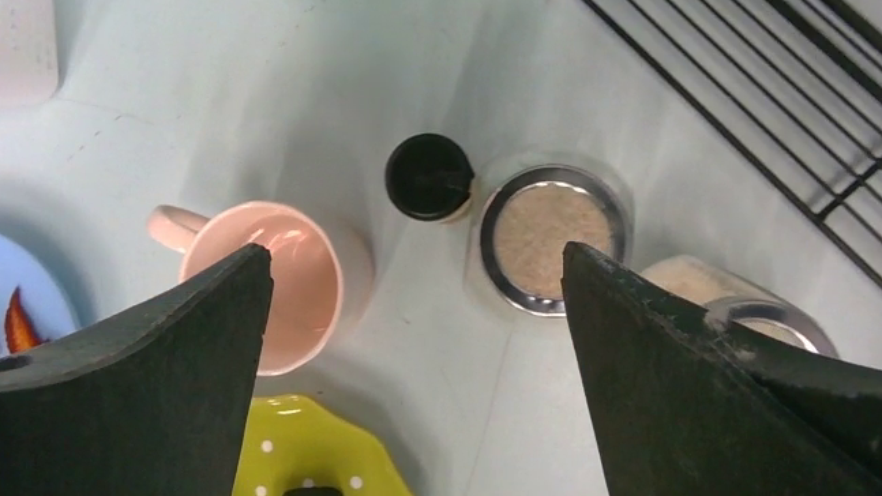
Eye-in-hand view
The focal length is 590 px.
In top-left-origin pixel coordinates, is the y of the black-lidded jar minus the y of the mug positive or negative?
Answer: negative
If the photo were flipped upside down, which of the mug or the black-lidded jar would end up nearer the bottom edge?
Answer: the black-lidded jar
